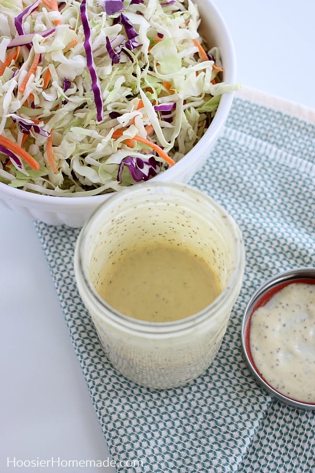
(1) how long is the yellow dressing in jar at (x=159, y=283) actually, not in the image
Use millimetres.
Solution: 70 mm
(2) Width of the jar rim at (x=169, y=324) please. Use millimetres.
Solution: 82 mm
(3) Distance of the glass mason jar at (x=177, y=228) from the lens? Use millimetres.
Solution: 474 mm
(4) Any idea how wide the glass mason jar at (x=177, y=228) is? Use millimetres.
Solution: 90 mm
